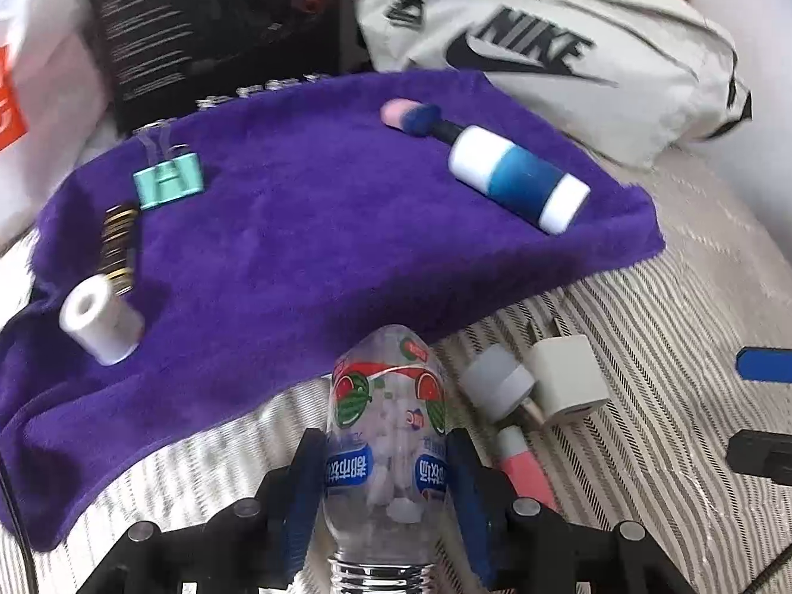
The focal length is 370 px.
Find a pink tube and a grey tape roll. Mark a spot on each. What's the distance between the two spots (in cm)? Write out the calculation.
Pink tube: at (525, 468), depth ≈ 11.8 cm
Grey tape roll: at (495, 388), depth ≈ 12.4 cm
Gap across the image ≈ 3.1 cm
Depth gap = 12.4 - 11.8 = 0.6 cm
Distance = sqrt(gap across the image^2 + depth gap^2) = sqrt(3.1^2 + 0.6^2) = 3.2 cm
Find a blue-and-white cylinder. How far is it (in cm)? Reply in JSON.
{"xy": [519, 180], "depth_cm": 16.8}
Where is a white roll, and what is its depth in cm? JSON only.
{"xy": [100, 319], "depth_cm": 11.8}
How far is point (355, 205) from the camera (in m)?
0.19
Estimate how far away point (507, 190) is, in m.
0.18
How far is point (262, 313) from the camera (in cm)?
15.2
